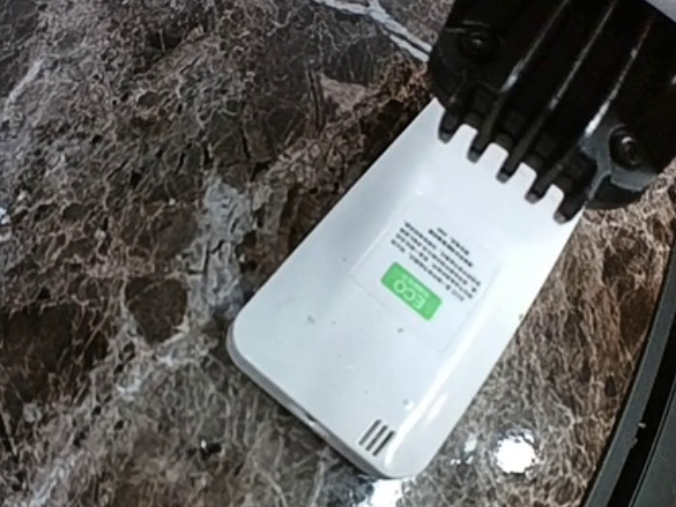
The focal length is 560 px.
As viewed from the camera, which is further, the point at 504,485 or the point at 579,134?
the point at 504,485

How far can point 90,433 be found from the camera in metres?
0.117

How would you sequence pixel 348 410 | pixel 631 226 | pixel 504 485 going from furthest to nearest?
pixel 631 226 > pixel 504 485 > pixel 348 410

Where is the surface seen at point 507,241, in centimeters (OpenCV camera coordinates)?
(4.4, -0.4, 14.1)

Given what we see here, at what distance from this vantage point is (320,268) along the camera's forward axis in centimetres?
12.6

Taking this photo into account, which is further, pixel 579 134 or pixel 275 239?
pixel 275 239

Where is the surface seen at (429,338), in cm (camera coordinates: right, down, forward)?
(2.1, 1.9, 12.6)

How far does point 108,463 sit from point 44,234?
0.060 meters

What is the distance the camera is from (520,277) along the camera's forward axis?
13.9 centimetres

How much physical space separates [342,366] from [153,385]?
4.5cm

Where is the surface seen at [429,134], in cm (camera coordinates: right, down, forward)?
(2.5, -3.2, 14.7)

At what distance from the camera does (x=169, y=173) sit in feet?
0.472

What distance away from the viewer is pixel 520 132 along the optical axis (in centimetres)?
6.5

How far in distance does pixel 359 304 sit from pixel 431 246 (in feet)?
0.079

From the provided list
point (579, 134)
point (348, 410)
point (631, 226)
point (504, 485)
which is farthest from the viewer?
point (631, 226)

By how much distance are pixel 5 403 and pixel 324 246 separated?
0.281 ft

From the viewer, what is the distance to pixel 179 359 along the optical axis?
12.8 cm

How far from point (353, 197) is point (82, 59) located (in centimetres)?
9.3

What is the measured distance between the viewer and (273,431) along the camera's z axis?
128 mm

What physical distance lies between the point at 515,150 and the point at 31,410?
0.117 m

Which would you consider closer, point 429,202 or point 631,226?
point 429,202

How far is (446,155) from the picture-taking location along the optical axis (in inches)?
5.73

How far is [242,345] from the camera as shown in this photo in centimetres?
11.6
